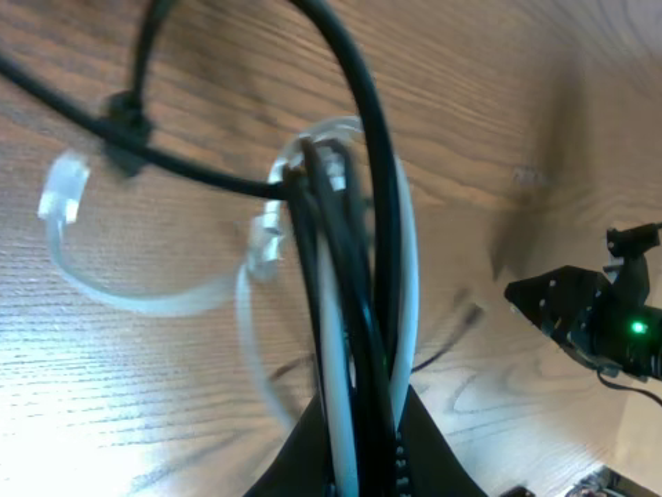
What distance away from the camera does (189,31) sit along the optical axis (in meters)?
0.253

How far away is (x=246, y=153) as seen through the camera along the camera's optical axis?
0.286m

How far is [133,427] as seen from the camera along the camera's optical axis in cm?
28.3

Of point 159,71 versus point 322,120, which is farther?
point 322,120

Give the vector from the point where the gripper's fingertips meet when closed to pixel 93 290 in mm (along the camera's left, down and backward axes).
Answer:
(136, -11, -159)

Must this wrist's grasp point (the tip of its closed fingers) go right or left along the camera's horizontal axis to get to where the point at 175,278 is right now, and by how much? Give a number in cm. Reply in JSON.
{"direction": "left", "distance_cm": 10.0}

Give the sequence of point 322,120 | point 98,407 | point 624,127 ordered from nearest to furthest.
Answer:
point 98,407 < point 322,120 < point 624,127

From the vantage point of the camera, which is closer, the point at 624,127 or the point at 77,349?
the point at 77,349

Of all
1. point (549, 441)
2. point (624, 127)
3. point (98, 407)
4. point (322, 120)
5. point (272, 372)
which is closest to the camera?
point (98, 407)

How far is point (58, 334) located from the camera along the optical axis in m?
0.249

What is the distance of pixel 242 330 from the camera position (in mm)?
311

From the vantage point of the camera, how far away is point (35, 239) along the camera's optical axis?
0.234 m

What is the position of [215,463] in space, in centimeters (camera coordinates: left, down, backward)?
(8.0, 15.1, -32.1)

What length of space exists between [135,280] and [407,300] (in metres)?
0.227

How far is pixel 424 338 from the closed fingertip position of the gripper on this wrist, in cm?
34.4

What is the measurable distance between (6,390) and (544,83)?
19.90 inches

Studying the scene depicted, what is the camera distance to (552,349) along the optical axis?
59.0cm

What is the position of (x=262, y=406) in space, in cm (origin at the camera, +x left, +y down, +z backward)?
(4.9, 11.6, -33.4)

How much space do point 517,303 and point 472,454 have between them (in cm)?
21.3

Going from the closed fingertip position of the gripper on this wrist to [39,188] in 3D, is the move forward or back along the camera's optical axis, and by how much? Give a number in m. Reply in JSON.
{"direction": "forward", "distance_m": 0.135}

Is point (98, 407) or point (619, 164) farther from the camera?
point (619, 164)

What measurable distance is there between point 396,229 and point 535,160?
456 mm

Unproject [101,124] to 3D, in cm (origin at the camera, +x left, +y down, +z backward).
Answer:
(11.7, -6.3, -23.9)

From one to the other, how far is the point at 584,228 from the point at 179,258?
52.0 centimetres

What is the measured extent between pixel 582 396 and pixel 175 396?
0.656 metres

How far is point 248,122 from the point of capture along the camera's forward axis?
282 millimetres

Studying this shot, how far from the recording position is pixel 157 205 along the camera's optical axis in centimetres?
26.3
